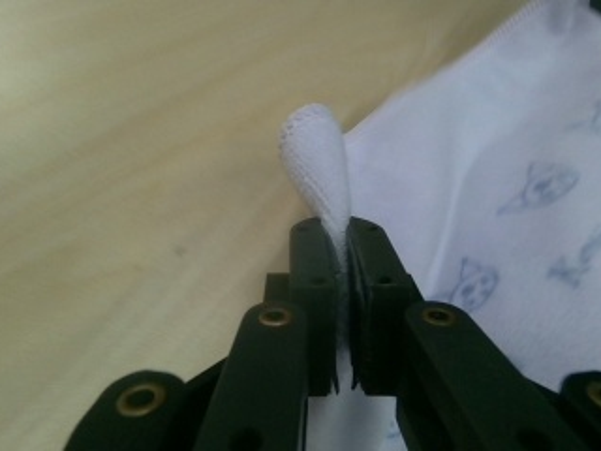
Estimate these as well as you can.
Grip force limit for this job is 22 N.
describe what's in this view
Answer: A black two-jaw gripper pinches the edge of a white fabric with bluish-grey printed drawings, over a pale wood-look surface.
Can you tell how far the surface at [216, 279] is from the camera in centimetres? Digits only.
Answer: 14.3
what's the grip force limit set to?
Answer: 22 N
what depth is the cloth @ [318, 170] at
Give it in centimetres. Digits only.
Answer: 11.7
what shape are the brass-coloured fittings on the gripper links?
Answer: round, ring-shaped
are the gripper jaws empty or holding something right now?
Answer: holding something
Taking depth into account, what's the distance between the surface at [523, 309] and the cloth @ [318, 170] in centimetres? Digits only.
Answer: 8.5
